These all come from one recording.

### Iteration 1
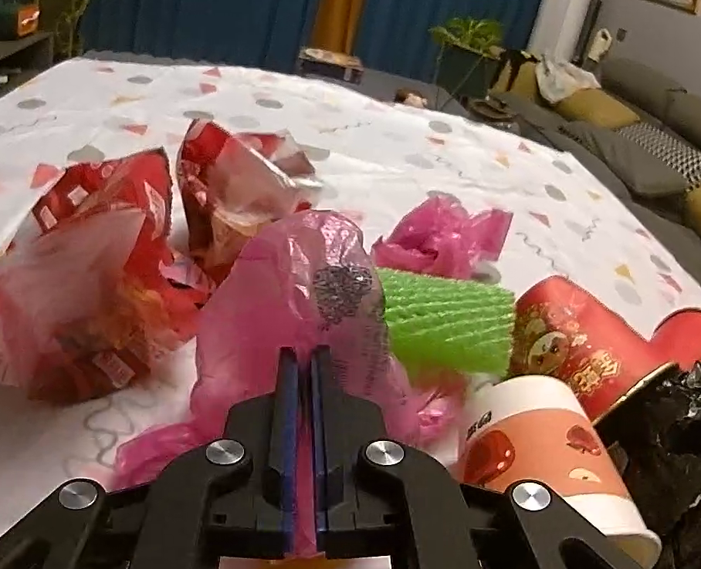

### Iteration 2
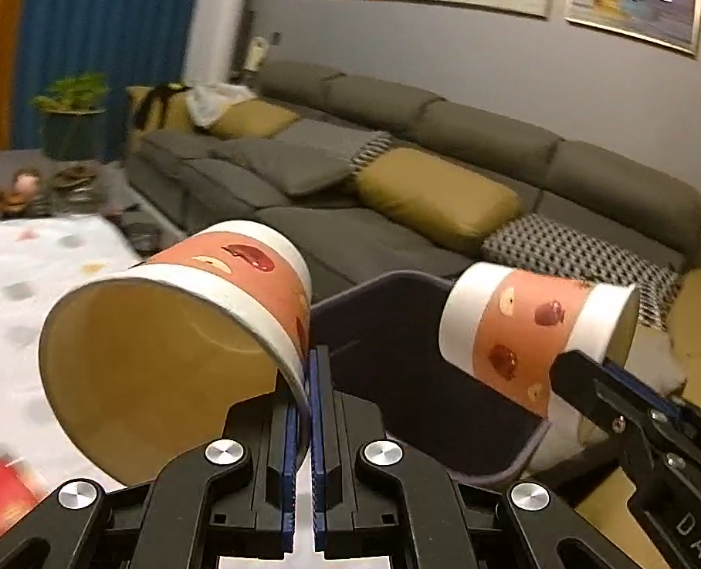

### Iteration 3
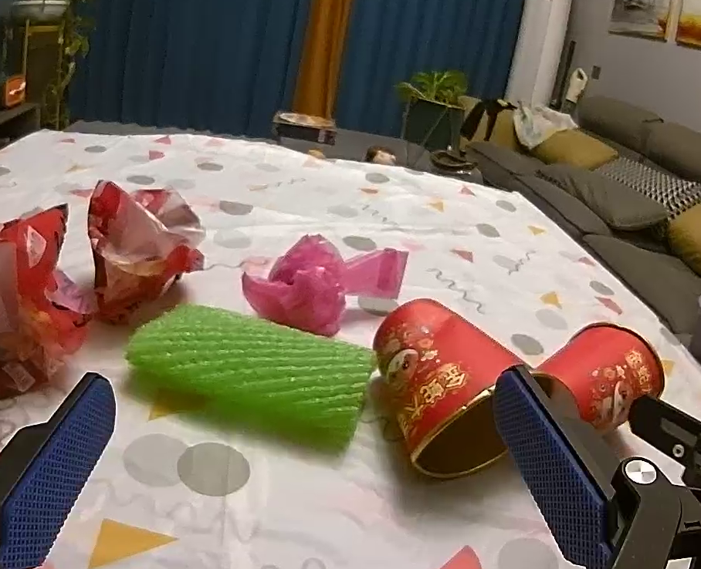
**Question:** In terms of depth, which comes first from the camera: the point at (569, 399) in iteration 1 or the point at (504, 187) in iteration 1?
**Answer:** The point at (569, 399) in iteration 1

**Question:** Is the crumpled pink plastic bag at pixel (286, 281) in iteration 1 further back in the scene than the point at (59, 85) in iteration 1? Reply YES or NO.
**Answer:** NO

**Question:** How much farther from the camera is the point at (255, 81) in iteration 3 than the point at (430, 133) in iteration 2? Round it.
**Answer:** 98 cm

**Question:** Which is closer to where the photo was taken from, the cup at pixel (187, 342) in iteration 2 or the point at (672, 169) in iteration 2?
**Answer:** The cup at pixel (187, 342) in iteration 2

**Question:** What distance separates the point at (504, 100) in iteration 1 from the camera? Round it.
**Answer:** 231 cm

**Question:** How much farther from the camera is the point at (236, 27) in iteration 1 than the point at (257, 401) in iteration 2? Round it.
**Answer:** 263 cm

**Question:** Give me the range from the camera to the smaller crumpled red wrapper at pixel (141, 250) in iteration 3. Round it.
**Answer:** 25 cm

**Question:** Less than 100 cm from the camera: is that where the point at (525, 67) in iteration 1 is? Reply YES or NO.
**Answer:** NO

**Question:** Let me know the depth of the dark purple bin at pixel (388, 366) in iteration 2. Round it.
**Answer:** 53 cm

